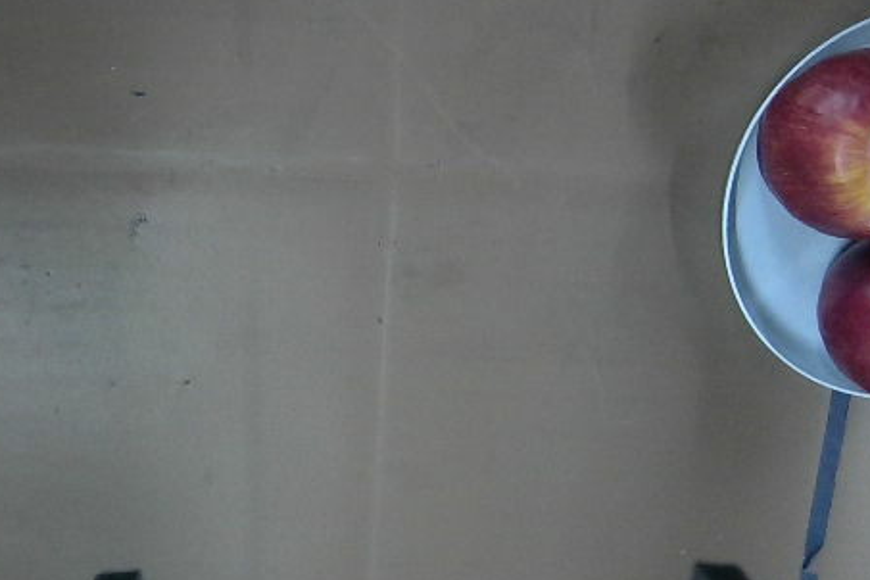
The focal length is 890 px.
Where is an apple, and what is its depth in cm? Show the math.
Position in the image: (855, 150)
Edges: (856, 50), (856, 237)
Size in pixels = 237 - 50 = 187 px
Actual size ~ 7.6 cm
Depth = focal length * actual size / size in pixels = 890 * 7.6 / 187 = 36.2 cm
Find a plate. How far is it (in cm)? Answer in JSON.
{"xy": [778, 258], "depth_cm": 42.7}
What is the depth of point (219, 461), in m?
0.452
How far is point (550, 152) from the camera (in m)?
0.420
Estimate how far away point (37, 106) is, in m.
0.412
